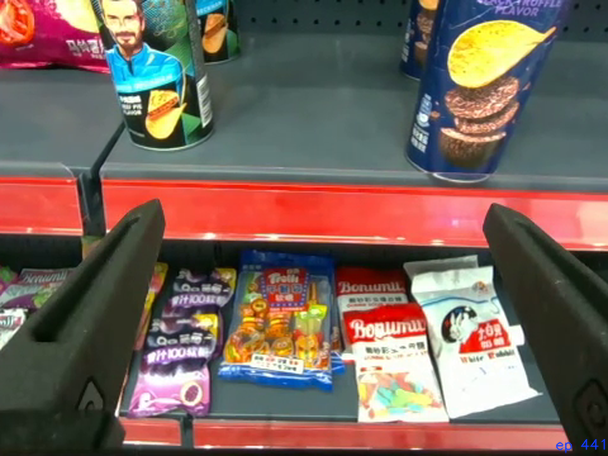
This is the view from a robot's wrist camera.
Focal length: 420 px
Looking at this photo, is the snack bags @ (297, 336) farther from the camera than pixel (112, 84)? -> Yes
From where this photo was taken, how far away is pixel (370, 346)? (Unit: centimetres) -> Roughly 61 cm
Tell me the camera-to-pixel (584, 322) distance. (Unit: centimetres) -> Roughly 8 cm
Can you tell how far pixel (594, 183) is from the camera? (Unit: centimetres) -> Roughly 28 cm
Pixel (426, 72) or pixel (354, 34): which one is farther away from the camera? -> Pixel (354, 34)
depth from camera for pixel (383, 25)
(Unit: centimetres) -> Roughly 49 cm
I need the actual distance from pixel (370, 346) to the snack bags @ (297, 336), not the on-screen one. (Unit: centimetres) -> Roughly 11 cm
